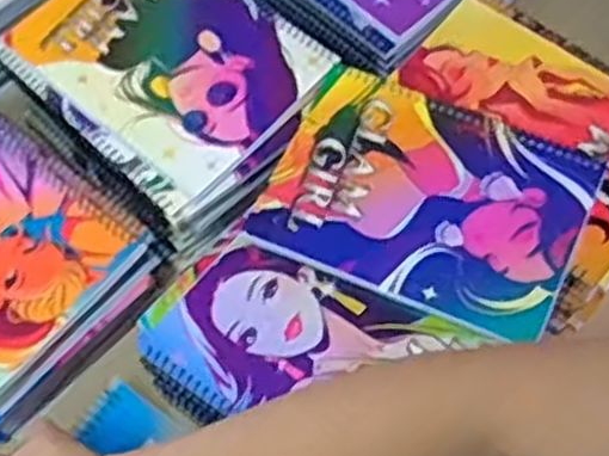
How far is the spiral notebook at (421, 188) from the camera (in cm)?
57.8
